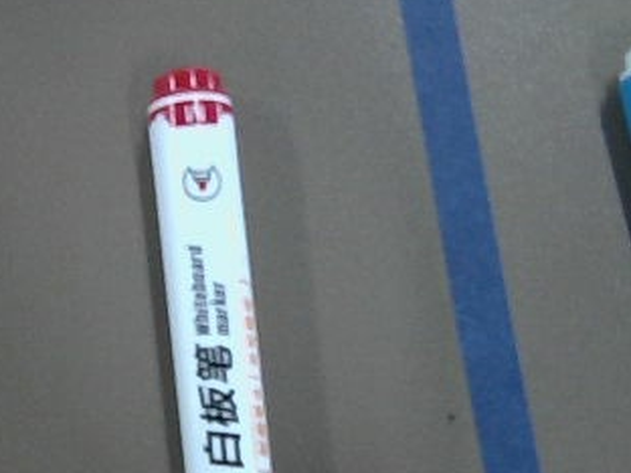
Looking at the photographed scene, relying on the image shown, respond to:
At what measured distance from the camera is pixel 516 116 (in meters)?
0.19

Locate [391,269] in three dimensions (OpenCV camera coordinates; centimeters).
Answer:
(1.4, 0.6, 17.8)

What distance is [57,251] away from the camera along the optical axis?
175 millimetres

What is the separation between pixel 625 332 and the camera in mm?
179

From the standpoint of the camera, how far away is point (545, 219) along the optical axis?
0.598 feet

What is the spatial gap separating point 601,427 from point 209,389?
0.238ft

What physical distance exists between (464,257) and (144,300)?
0.06 meters

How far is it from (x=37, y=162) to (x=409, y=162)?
0.07m

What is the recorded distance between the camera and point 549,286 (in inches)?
7.08

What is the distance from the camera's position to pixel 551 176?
184 millimetres

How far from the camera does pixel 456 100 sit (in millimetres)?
186

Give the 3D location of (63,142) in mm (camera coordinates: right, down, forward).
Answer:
(-48, -18, 179)

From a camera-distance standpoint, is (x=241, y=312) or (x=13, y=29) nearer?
(x=241, y=312)

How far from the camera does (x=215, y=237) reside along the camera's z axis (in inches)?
6.40

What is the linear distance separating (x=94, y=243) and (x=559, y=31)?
3.84 inches

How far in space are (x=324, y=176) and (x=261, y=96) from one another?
20 mm

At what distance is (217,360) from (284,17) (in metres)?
0.07

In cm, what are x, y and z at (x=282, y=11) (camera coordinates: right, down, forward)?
(-0.7, -4.3, 18.7)

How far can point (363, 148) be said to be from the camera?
18.3 centimetres
